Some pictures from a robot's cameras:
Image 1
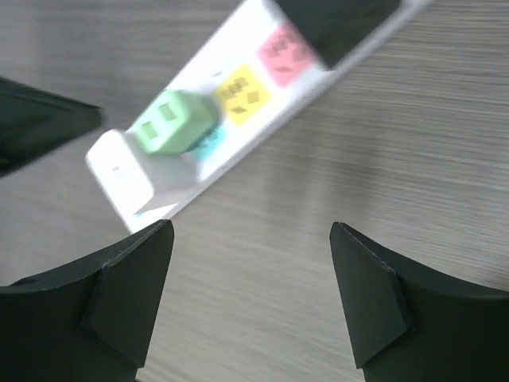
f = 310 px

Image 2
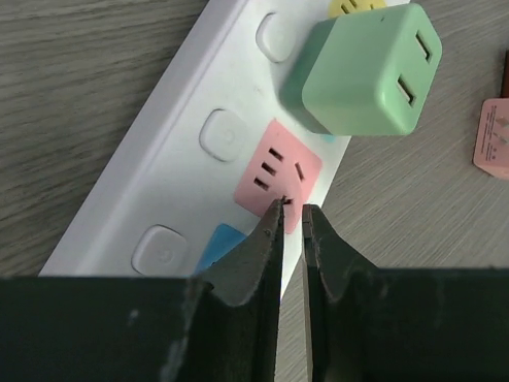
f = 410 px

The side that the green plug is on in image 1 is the left.
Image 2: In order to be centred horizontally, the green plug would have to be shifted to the left.
